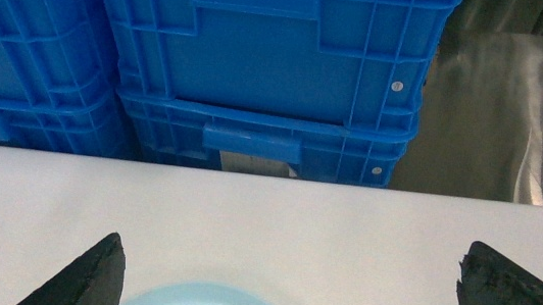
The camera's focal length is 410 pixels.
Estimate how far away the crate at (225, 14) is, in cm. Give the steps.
Real span: about 28.8 cm
Endpoints: (105, 3), (439, 36)
Apparent span = sqrt((439 - 105)^2 + (36 - 3)^2) = 336 px
Distance = focal length * real span / apparent span = 410 * 28.8 / 336 = 35.1 cm
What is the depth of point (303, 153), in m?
0.433
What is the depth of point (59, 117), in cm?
41.7
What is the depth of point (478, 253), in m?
0.094
